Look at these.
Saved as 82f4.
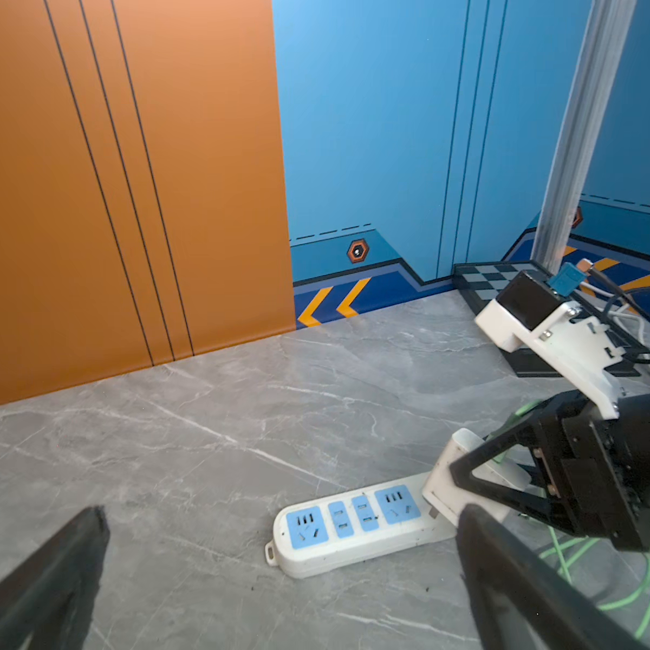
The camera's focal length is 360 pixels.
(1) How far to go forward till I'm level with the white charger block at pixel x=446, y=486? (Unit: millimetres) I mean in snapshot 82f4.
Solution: 136 mm
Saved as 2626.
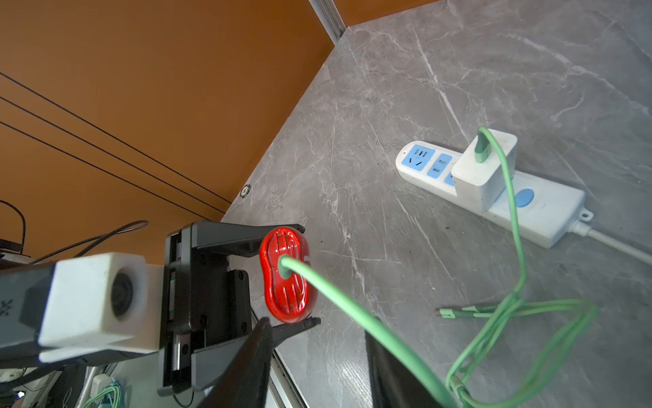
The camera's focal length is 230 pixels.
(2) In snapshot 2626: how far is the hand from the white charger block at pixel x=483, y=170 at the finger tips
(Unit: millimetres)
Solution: 199 mm
